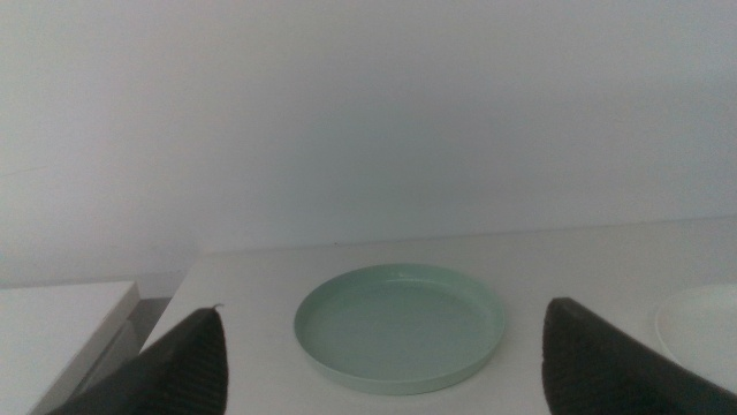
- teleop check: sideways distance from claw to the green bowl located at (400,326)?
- right 25mm
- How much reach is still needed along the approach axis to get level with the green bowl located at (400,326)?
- 298mm
